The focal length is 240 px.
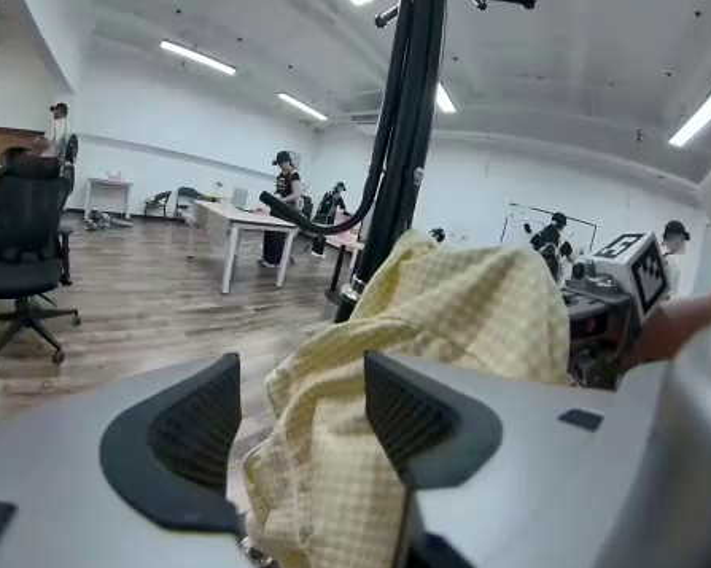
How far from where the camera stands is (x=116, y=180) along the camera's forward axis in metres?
2.443

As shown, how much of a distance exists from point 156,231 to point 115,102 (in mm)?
2485

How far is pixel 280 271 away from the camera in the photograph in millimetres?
2610

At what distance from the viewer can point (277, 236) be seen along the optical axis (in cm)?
315.4

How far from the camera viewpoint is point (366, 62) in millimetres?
2636

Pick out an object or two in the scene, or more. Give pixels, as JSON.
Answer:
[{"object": "cloth", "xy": [458, 312]}]

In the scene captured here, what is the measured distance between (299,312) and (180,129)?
165.55 inches

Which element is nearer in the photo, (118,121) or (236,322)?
(236,322)

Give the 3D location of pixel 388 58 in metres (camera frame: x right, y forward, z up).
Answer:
(0.694, 2.689, 3.296)

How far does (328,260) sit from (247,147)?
3.132m

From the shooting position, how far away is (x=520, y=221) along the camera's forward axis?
2.965m

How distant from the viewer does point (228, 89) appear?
3363 millimetres

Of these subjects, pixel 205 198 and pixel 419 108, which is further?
pixel 205 198

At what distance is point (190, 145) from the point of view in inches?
133.67

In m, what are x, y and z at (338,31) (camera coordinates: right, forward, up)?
(-0.029, 2.037, 3.149)

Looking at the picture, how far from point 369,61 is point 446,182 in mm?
2473

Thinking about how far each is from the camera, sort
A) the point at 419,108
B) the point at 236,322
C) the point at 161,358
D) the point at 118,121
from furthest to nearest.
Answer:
the point at 118,121 > the point at 236,322 > the point at 161,358 > the point at 419,108

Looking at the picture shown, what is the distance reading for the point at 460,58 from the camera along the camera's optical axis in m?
2.481
